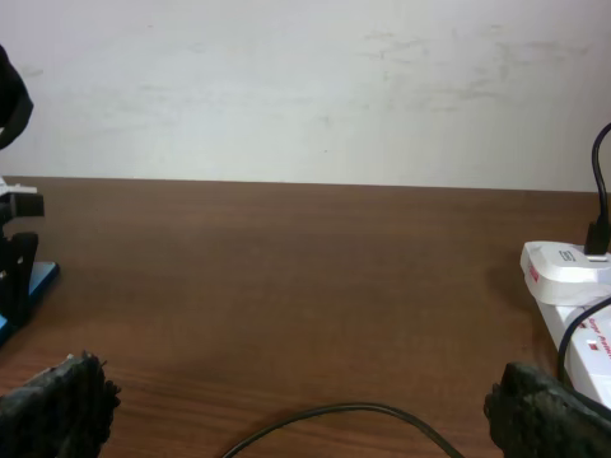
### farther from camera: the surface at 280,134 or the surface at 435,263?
The surface at 280,134.

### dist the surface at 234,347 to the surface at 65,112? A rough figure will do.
21 in.

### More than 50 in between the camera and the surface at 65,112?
No.

